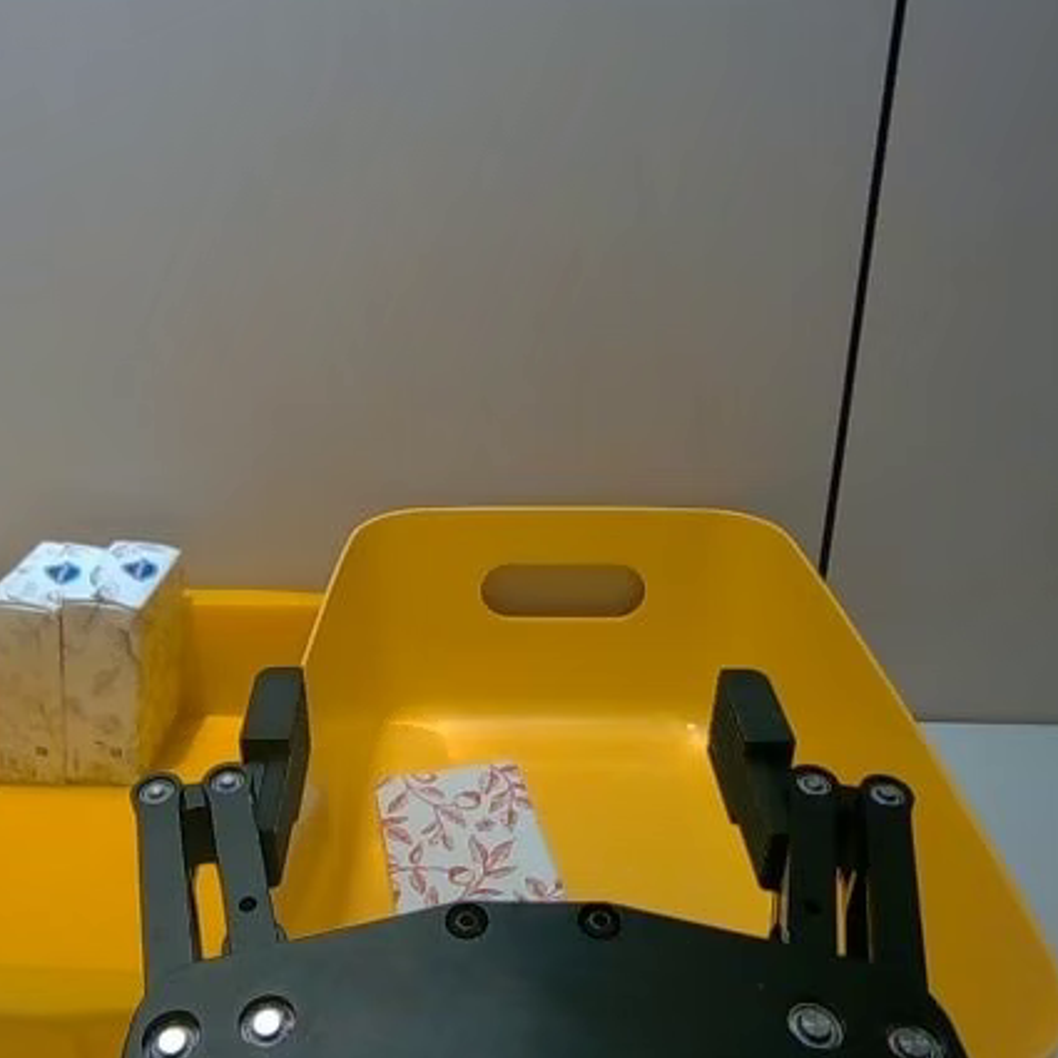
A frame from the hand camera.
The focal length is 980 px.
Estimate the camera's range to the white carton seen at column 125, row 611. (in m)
0.422 m
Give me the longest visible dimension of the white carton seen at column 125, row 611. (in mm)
113 mm
